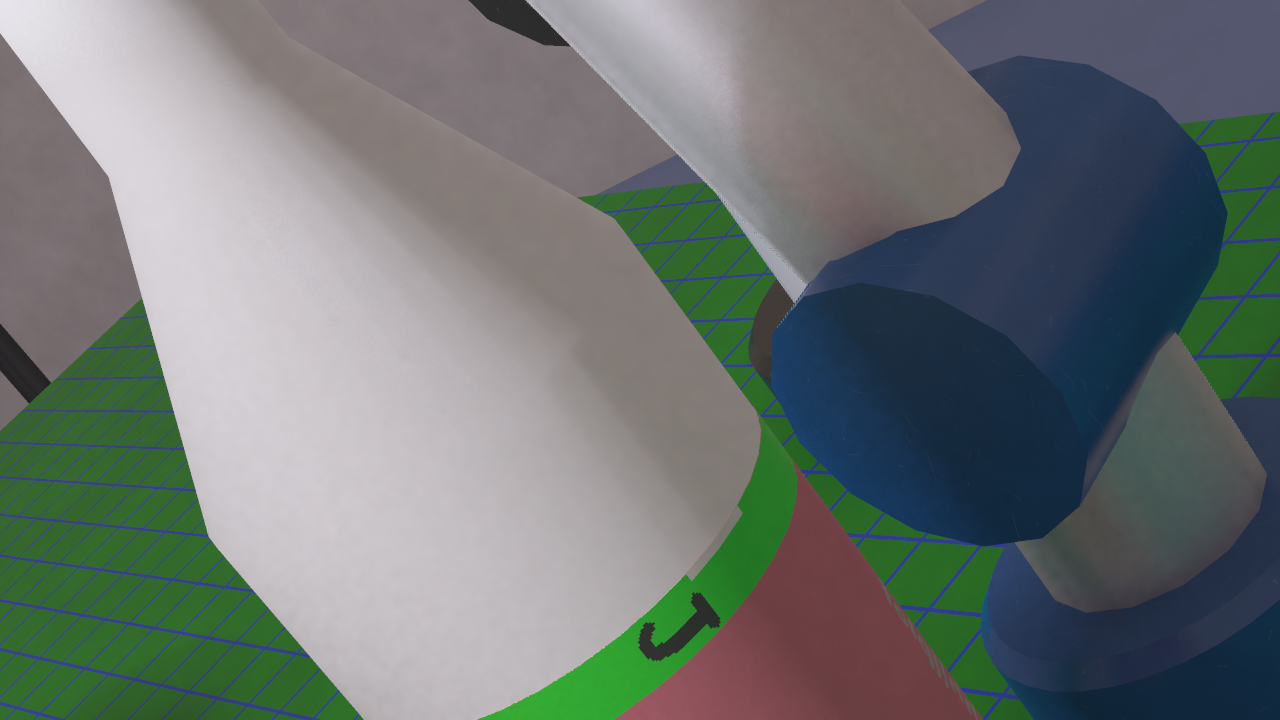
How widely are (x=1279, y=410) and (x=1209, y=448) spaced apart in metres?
0.038

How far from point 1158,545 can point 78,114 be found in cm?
23.9

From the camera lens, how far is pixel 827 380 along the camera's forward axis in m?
0.493

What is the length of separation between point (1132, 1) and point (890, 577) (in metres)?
2.113

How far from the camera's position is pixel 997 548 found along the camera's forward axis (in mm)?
629

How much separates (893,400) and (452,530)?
152mm

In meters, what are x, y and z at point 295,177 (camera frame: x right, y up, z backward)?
(-0.047, 0.025, -0.354)

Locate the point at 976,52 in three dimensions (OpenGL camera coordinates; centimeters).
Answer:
(36.2, 33.1, -281.7)

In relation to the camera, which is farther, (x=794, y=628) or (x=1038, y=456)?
(x=1038, y=456)

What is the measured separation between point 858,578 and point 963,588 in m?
0.233

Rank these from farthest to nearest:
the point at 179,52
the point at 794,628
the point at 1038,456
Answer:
1. the point at 1038,456
2. the point at 794,628
3. the point at 179,52

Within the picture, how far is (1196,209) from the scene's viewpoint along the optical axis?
50.1 cm

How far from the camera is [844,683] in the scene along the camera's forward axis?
15.11 inches

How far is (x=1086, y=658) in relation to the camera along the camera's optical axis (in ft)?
1.658

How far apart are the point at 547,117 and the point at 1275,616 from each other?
2.689m

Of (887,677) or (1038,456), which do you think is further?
(1038,456)

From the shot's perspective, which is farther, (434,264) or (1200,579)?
(1200,579)

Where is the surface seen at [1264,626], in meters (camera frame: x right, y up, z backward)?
(0.117, -0.050, -0.491)

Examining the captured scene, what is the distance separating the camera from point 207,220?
1.163 feet

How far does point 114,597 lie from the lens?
977mm

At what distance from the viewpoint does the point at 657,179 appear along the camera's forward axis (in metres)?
3.105

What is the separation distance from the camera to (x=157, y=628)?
3.032 ft

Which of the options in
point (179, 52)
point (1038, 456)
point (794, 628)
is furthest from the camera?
point (1038, 456)
